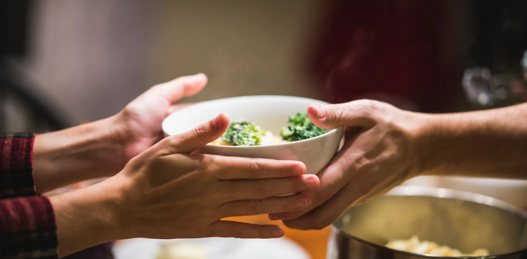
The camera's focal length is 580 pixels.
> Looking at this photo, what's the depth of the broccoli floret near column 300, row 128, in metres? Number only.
0.555
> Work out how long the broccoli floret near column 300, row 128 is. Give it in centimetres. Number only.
4.7
